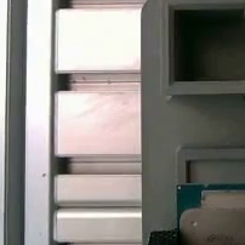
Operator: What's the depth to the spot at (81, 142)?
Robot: About 24.1 centimeters.
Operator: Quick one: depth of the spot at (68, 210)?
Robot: About 24.5 centimeters.
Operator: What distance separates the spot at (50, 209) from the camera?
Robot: About 24.6 centimeters.
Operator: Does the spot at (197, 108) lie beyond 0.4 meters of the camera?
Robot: Nope.
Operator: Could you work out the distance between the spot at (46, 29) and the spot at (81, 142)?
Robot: About 5.7 centimeters.
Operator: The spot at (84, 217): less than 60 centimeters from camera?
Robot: Yep.
